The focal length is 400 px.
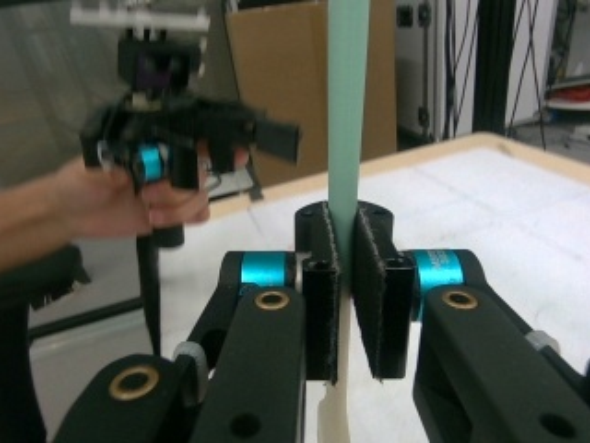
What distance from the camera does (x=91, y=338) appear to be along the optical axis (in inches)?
51.83

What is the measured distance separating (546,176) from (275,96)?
1541 mm

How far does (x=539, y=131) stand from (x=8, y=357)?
9.455 feet

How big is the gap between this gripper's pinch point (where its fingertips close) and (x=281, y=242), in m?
0.354

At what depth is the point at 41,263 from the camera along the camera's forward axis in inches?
16.44

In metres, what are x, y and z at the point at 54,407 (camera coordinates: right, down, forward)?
(-0.659, 0.508, 1.097)

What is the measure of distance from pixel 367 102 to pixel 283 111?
0.421 m

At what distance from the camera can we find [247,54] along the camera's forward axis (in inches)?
71.17

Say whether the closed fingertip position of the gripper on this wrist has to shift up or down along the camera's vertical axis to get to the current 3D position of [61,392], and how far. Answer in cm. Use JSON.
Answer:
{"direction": "down", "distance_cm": 48.0}

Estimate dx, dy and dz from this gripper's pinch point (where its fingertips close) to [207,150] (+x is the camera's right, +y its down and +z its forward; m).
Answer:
(-0.072, -0.057, 0.172)

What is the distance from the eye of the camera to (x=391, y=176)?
0.581m

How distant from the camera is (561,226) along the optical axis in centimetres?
40.9

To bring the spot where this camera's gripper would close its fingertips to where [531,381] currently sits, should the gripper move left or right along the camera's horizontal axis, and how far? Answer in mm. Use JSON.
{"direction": "right", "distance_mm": 19}

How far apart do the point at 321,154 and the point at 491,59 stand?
0.913 meters

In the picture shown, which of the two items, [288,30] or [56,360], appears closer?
[56,360]

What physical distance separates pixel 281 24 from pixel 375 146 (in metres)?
0.744

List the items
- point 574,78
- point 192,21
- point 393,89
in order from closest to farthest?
point 192,21, point 393,89, point 574,78

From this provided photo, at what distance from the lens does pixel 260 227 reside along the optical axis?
503mm

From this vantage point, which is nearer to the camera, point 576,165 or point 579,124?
point 576,165

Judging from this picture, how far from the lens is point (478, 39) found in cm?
132.1

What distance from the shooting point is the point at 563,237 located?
0.394m

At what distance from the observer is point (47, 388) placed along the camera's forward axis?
3.809 feet

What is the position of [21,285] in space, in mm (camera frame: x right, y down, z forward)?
(-267, 62, 391)

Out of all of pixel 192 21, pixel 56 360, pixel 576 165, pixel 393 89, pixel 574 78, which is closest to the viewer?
pixel 192 21

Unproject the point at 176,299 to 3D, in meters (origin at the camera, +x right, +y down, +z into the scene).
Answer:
(-0.118, 0.078, 0.400)

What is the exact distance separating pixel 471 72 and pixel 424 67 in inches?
31.27

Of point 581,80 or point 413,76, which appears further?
point 581,80
